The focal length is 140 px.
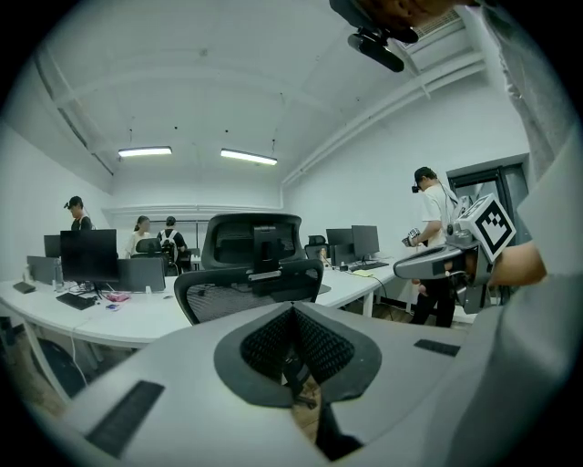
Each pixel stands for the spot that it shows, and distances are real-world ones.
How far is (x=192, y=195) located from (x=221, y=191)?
0.80m

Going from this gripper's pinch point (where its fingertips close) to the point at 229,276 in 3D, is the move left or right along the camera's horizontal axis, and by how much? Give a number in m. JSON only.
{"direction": "left", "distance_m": 0.177}

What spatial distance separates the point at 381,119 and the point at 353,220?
6.382 feet

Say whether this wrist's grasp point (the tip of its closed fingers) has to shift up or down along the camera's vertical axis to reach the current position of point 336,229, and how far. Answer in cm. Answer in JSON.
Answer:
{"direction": "up", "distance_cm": 12.1}

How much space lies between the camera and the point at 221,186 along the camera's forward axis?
351.6 centimetres

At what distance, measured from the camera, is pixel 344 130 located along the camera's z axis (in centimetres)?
206.0

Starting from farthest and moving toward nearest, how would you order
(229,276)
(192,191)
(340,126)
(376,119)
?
1. (192,191)
2. (340,126)
3. (376,119)
4. (229,276)

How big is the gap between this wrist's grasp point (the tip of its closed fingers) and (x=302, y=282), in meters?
0.39

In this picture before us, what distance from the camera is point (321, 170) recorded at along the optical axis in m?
3.11

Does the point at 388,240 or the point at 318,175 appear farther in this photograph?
the point at 318,175

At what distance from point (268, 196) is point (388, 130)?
3.46 metres

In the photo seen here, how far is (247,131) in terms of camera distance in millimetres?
2529

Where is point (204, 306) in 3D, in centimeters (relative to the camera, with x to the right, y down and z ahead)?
(-26.0, 21.5, 34.7)

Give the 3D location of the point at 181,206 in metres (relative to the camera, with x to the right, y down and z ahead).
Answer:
(-2.811, -0.724, 2.962)

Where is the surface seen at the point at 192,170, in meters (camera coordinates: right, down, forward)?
(-2.691, -1.772, 3.094)

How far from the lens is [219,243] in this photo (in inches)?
15.07

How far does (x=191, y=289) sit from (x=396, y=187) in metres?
2.49

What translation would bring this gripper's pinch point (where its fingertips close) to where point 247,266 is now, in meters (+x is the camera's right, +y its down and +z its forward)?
(-0.128, 0.035, 0.253)

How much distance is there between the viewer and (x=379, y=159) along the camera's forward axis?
1898 mm

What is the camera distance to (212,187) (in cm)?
339.6

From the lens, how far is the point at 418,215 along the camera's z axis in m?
1.47

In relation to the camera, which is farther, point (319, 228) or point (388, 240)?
point (319, 228)

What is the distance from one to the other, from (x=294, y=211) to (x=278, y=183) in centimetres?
111.7

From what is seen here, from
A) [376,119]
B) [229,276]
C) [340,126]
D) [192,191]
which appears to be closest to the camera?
[229,276]

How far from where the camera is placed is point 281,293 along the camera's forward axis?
1.454 feet

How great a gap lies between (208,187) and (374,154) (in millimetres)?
3969

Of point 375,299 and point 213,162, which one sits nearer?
point 375,299
